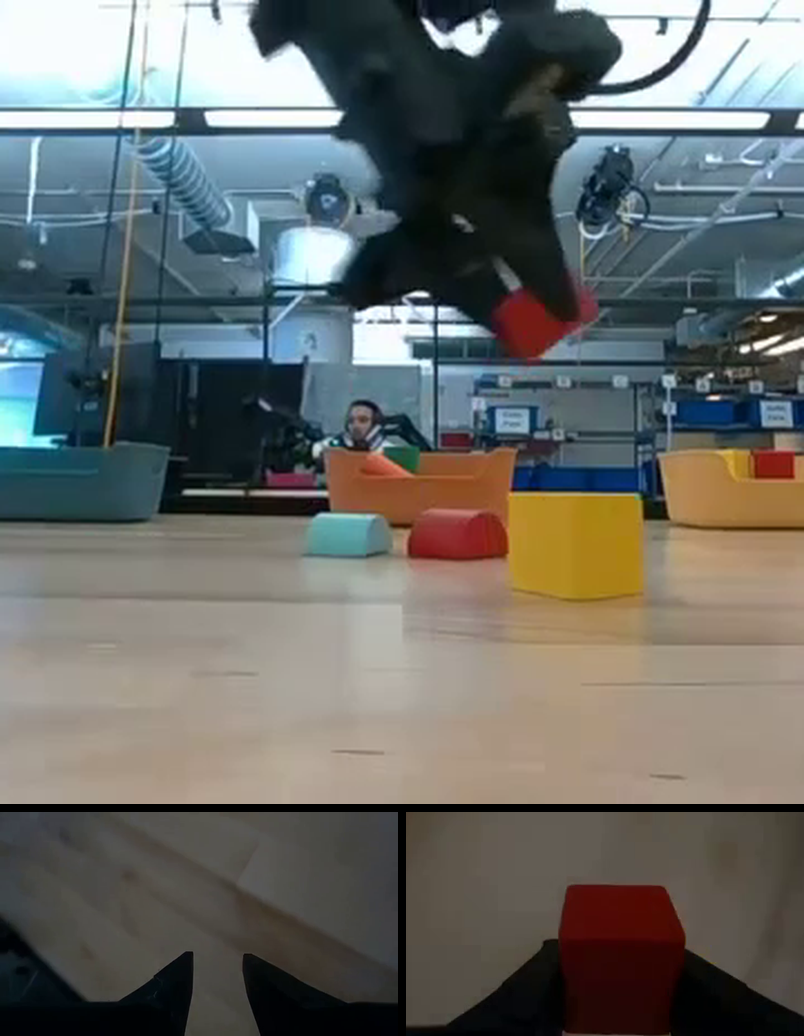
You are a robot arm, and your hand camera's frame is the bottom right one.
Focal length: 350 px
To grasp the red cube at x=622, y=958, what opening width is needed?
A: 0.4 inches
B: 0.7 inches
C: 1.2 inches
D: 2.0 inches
C
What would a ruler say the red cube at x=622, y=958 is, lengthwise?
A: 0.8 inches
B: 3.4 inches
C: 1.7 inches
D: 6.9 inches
C
